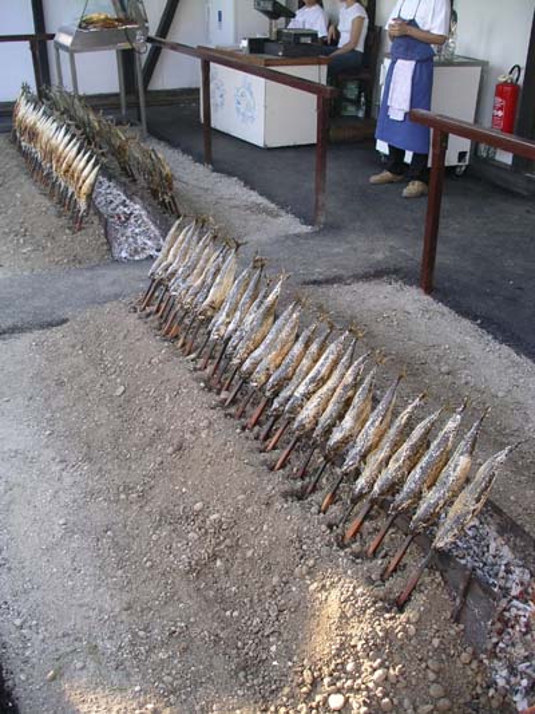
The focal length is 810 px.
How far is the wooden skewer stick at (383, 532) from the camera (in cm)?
289.6
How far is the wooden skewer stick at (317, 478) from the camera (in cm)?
328.7
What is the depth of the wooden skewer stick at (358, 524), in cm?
298.2
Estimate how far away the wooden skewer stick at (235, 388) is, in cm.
386.7
